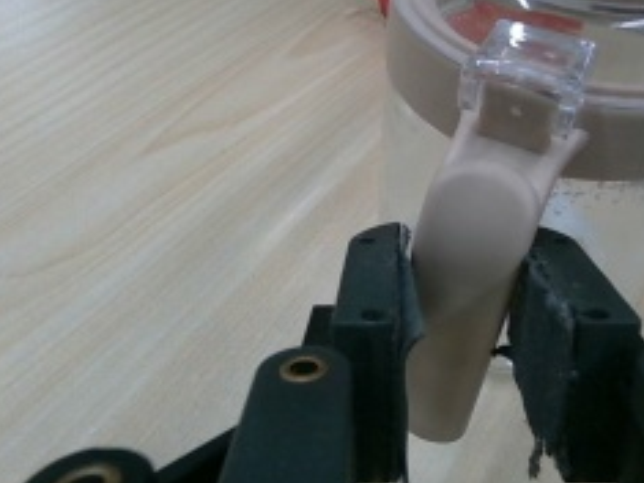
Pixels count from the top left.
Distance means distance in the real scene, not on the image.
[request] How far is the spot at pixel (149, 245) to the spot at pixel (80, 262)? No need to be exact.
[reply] About 2 cm.
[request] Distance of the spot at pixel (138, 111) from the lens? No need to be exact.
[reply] About 25 cm.
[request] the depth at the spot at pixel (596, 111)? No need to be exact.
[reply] About 8 cm.
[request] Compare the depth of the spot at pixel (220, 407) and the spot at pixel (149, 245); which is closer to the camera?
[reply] The spot at pixel (220, 407).
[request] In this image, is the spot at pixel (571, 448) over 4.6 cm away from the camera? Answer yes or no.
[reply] Yes.
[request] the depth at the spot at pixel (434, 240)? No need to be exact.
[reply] About 8 cm.
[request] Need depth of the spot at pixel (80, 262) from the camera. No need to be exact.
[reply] About 20 cm.
